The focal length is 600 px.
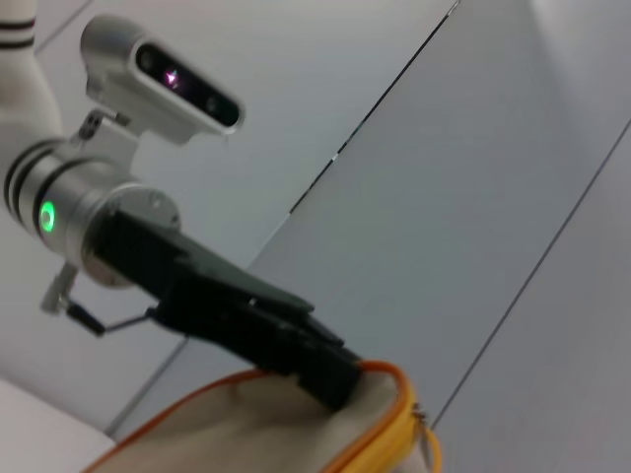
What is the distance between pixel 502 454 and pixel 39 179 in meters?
0.477

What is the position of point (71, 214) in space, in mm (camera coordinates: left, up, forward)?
(113, 11, 272)

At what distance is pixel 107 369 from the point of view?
2.797 ft

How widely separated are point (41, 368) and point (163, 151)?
1.083ft

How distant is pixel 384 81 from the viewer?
3.356 feet

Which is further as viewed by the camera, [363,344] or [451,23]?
[451,23]

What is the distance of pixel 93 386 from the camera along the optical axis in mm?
844

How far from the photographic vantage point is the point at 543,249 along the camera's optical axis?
2.199 ft

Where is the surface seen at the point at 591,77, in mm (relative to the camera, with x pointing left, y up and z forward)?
(-343, 205, 770)

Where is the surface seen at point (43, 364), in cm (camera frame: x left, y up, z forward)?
(36.7, -16.7, 79.6)

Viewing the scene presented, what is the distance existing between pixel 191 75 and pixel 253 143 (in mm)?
575

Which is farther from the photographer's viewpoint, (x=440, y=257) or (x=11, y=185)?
(x=440, y=257)

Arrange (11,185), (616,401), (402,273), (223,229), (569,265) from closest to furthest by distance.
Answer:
1. (11,185)
2. (616,401)
3. (569,265)
4. (402,273)
5. (223,229)

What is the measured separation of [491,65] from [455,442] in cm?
55.0

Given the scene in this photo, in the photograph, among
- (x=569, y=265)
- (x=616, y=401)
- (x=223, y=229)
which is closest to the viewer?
(x=616, y=401)

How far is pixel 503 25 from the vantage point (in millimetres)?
926

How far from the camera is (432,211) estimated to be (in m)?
0.792

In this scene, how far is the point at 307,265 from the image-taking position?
868mm

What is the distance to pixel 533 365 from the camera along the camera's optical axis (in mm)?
605

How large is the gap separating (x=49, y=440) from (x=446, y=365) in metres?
0.441

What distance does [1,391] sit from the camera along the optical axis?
0.692 metres

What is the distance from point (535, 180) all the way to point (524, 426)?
29.7 cm

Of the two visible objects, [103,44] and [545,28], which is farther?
[545,28]
